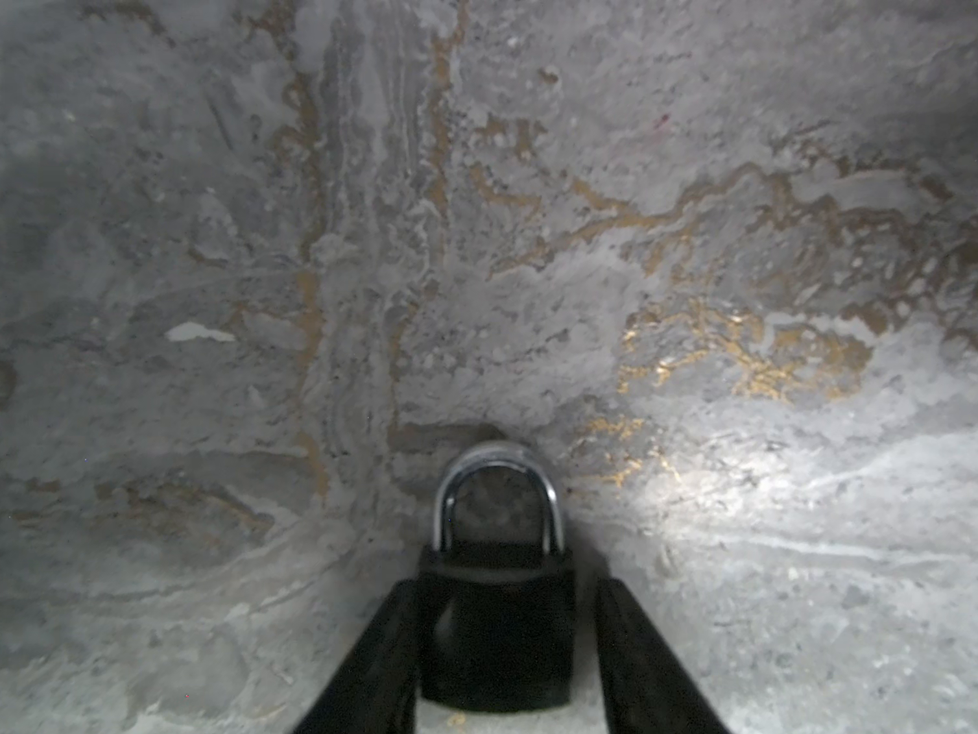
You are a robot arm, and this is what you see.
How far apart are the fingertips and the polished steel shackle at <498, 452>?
34 millimetres.

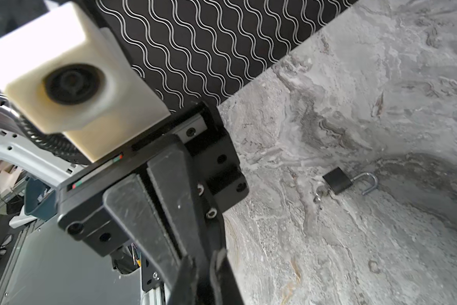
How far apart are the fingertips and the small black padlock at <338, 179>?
345 millimetres.

